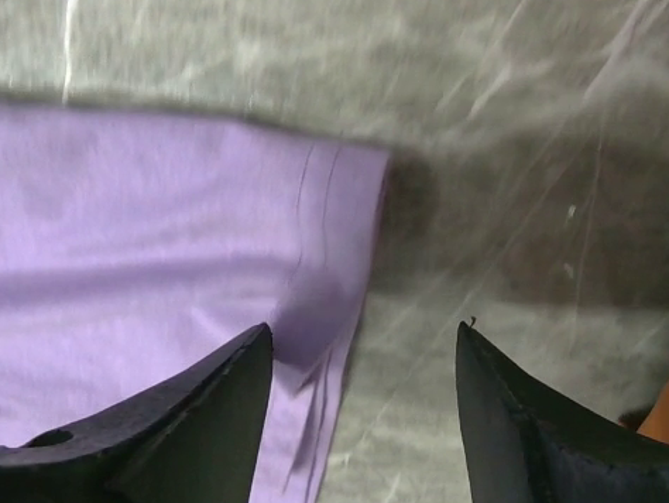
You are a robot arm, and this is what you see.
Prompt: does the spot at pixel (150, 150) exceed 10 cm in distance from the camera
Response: Yes.

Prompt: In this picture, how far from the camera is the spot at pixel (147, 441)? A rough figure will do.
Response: 8 cm.

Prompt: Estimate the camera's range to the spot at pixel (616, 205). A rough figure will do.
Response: 14 cm.

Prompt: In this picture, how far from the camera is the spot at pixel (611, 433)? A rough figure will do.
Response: 8 cm.

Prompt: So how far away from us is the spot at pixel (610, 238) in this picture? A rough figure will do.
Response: 14 cm.

